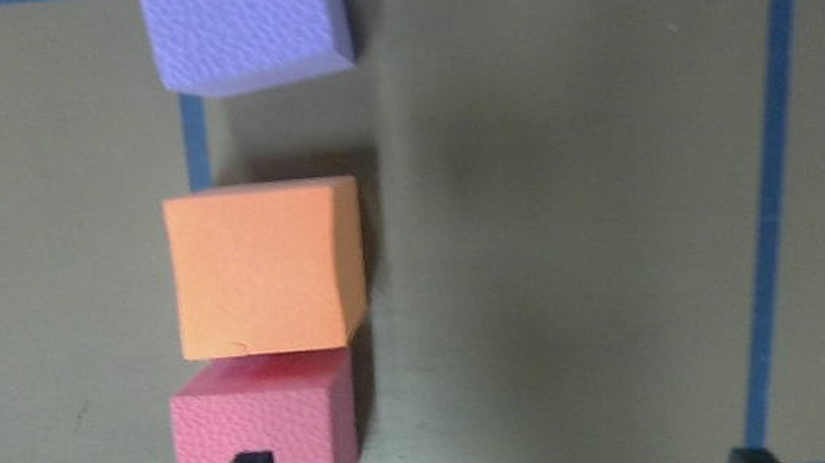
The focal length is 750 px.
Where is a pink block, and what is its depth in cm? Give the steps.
Position in the image: (282, 403)
Opposite edges: (176, 451), (356, 437)
Size in the image = √((356 − 176)² + (451 − 437)²) = 181 px
Physical size ≈ 7.3 cm
Depth = focal length × physical size ÷ size in the image = 750 × 7.3 ÷ 181 = 30.2 cm
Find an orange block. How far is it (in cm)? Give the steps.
Position in the image: (264, 254)
Opposite edges: (258, 184), (274, 352)
Size in the image = √((274 − 258)² + (352 − 184)²) = 169 px
Physical size ≈ 6.3 cm
Depth = focal length × physical size ÷ size in the image = 750 × 6.3 ÷ 169 = 28.0 cm
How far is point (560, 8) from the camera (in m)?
0.300
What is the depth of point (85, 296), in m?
0.331
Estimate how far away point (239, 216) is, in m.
0.270
